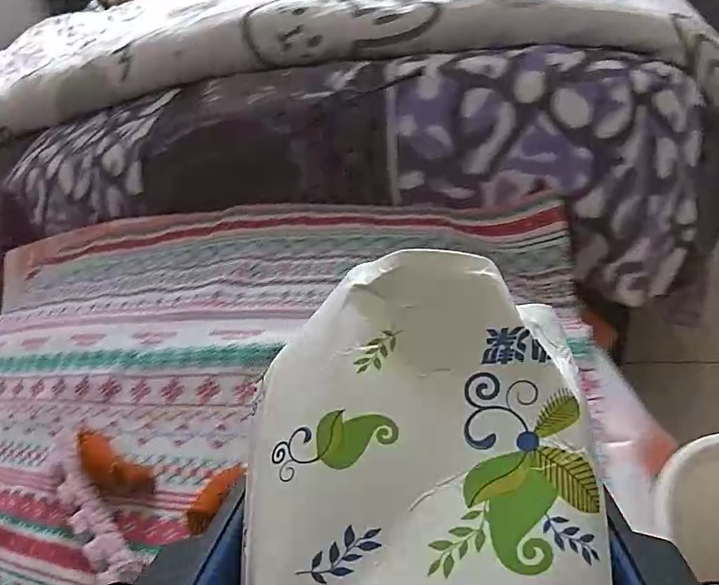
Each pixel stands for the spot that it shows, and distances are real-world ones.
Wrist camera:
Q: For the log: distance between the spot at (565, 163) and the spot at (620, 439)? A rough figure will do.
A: 0.24 metres
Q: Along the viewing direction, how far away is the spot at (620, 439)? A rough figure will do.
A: 0.26 metres
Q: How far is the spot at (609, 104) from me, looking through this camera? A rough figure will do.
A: 0.40 metres
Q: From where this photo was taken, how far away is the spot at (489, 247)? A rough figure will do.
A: 0.42 metres
